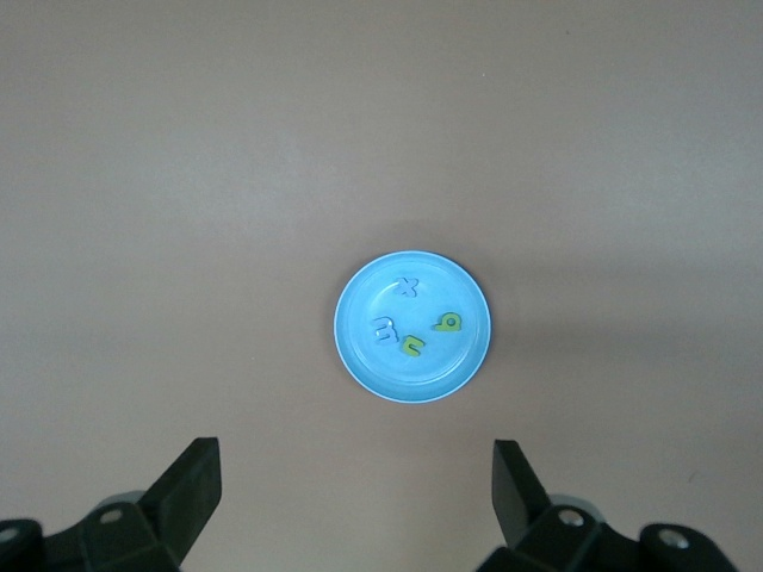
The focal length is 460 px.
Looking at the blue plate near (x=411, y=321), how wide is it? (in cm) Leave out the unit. 19.8
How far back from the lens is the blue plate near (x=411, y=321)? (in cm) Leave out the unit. 61.0
